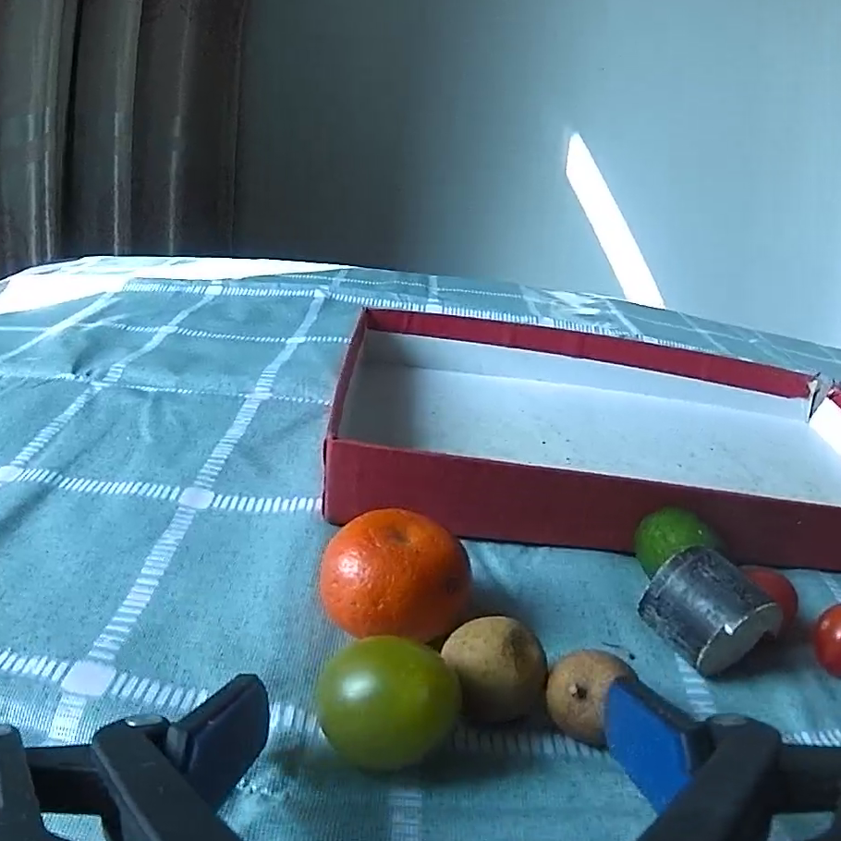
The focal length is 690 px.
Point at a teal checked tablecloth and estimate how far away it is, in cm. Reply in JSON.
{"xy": [0, 489], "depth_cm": 24.4}
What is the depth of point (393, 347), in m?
0.403
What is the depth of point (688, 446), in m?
0.366
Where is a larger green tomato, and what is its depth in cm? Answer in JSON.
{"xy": [388, 701], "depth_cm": 15.2}
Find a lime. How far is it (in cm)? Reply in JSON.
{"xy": [665, 532], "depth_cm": 23.7}
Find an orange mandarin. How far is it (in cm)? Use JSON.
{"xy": [395, 572], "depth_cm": 19.3}
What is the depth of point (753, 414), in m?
0.429
